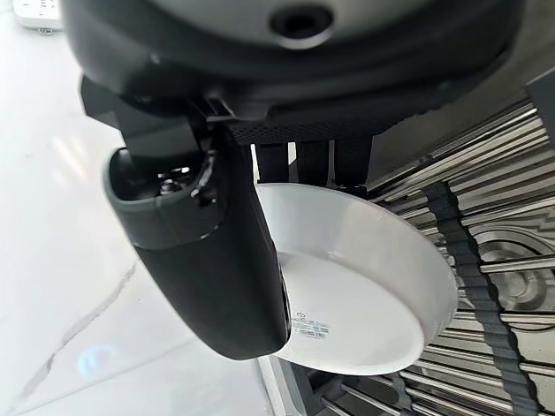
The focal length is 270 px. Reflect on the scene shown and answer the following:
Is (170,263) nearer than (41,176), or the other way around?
(170,263)

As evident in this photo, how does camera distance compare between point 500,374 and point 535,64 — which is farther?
point 500,374

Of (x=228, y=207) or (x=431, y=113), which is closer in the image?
(x=228, y=207)

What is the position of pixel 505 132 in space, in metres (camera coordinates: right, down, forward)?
(0.096, -0.032, 0.113)

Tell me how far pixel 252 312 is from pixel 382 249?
7.6cm

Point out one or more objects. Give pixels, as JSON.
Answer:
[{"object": "dark drying rack", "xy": [490, 287]}]

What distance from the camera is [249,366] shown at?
430 millimetres

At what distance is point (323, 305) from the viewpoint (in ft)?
0.480

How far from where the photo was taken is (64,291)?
372 mm

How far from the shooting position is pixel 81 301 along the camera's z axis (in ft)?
1.234

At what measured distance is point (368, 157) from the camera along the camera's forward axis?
12.7cm

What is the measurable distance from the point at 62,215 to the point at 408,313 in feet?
1.543

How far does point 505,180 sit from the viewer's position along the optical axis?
0.126 m

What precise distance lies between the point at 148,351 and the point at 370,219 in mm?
408

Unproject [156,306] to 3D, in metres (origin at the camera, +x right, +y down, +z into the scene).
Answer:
(-0.187, 0.153, 0.407)

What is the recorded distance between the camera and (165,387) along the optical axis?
383mm

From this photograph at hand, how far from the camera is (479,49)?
47 mm

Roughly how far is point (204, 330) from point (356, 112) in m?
0.073
